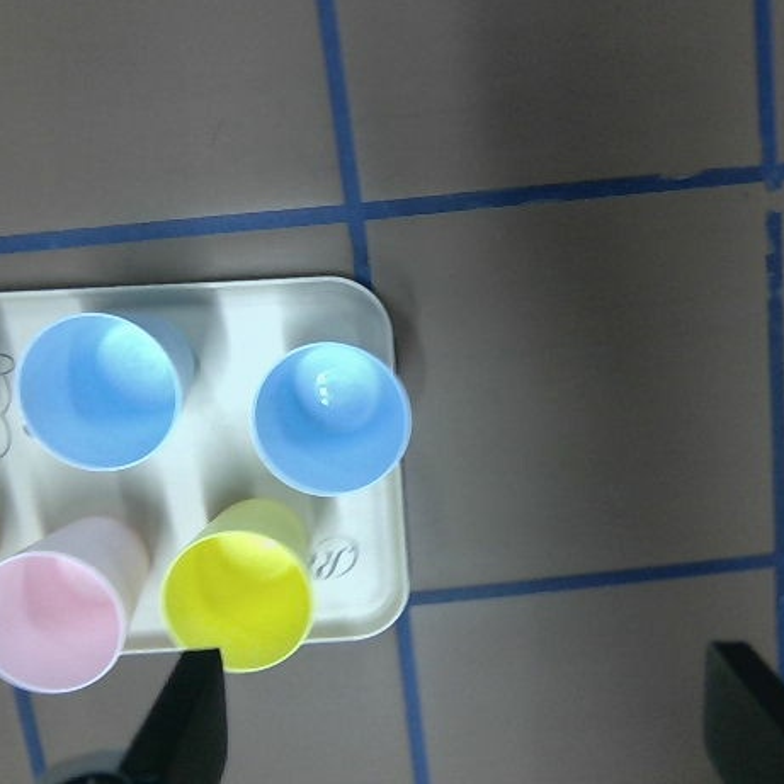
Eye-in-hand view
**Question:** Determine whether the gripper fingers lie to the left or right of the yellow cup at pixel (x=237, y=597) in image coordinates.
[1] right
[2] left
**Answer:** [1]

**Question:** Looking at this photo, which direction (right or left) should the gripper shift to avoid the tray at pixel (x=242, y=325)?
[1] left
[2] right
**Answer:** [2]

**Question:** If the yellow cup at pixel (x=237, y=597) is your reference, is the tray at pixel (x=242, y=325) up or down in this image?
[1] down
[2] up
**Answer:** [2]

